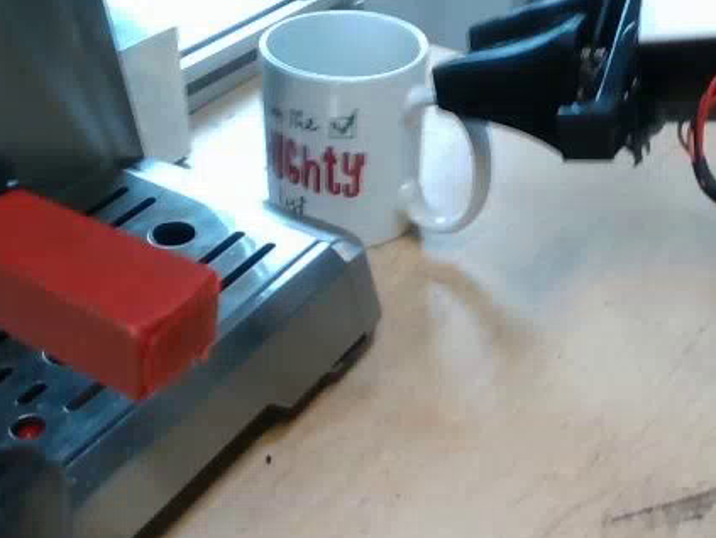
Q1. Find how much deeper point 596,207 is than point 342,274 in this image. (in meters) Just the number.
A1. 0.137

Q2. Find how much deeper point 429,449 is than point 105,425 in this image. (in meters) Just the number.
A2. 0.069

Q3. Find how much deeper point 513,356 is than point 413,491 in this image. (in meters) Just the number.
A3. 0.065

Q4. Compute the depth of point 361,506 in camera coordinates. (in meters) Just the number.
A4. 0.380

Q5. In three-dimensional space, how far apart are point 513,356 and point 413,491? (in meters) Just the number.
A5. 0.093

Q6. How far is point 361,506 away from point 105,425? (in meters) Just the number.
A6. 0.102

